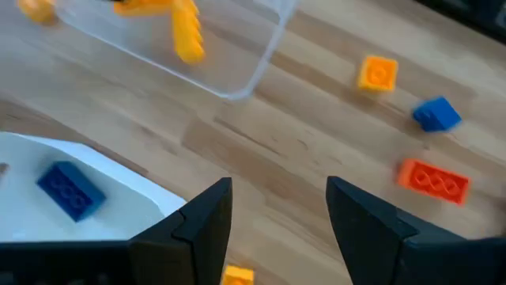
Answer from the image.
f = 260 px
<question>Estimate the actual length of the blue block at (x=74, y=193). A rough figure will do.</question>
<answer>approximately 0.07 m</answer>
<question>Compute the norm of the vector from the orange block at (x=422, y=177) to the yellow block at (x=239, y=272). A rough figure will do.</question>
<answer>approximately 0.23 m</answer>
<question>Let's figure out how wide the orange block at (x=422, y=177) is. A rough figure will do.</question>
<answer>approximately 0.03 m</answer>
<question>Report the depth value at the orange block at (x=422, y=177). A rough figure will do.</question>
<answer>approximately 0.28 m</answer>
